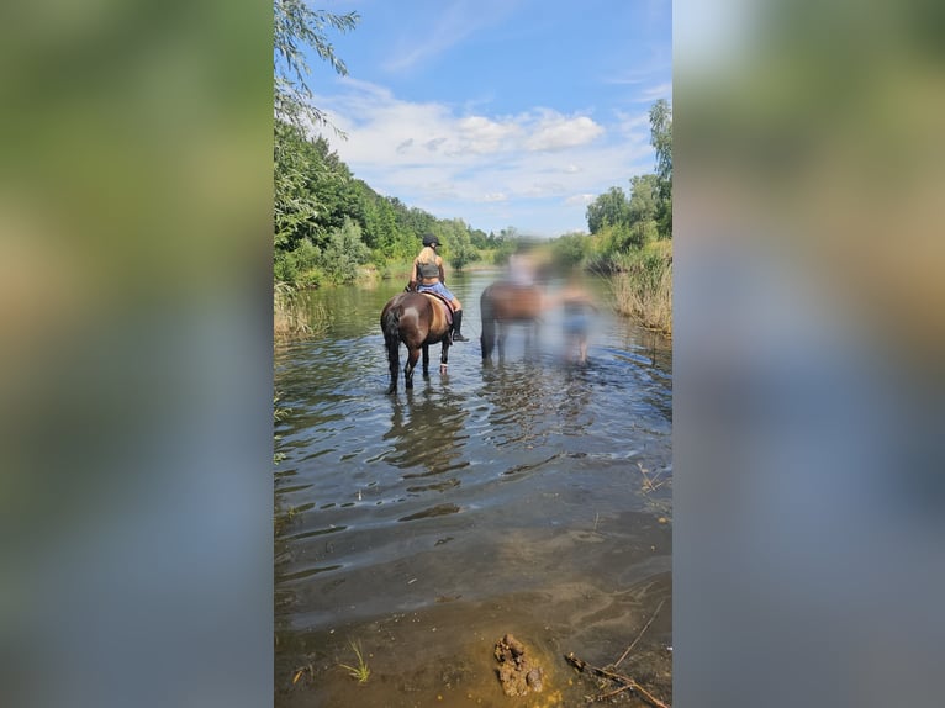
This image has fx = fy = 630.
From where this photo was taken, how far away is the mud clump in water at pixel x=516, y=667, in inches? Maybe 103.1 in.
